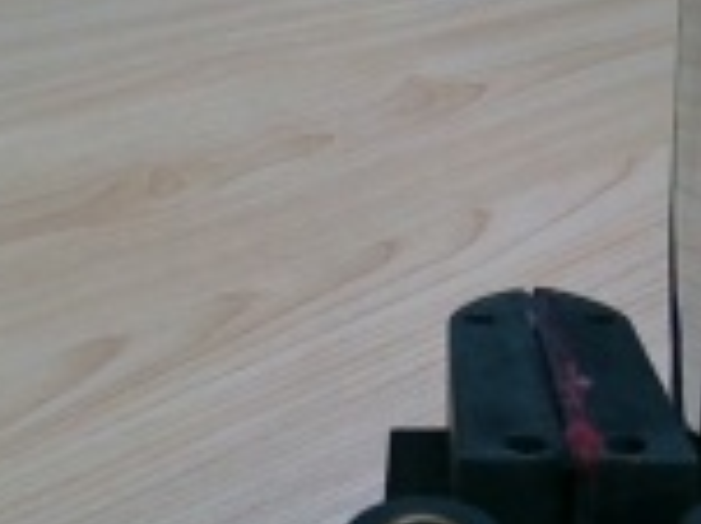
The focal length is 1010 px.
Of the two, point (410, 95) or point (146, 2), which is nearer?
point (410, 95)

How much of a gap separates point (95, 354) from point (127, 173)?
7.7 cm

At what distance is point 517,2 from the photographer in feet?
1.39

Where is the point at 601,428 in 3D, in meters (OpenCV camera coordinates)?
(0.021, 0.014, 0.082)

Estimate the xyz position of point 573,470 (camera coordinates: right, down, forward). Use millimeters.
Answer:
(18, 17, 78)

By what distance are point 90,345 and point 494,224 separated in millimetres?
124

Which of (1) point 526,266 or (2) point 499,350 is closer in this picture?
(2) point 499,350

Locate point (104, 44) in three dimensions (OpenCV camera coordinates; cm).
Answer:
(-8.8, -7.8, 37.7)

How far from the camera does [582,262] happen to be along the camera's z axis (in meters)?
0.30

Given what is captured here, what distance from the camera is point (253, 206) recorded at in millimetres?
309

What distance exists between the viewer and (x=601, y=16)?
42.0cm

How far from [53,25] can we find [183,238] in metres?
0.14

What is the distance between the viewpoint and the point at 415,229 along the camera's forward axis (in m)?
0.30

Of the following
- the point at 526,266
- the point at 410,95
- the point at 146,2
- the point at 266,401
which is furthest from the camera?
the point at 146,2

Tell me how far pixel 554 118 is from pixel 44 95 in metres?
0.17

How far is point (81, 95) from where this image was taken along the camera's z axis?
351 mm

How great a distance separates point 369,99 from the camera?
35.9 centimetres

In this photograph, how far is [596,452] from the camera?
3.07 inches

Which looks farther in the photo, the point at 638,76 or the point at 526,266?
the point at 638,76

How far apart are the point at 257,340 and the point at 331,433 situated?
0.120 feet

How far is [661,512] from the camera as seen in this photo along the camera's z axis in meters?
0.08

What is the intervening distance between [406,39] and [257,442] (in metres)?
0.20

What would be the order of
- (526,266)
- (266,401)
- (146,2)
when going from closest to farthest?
(266,401) → (526,266) → (146,2)
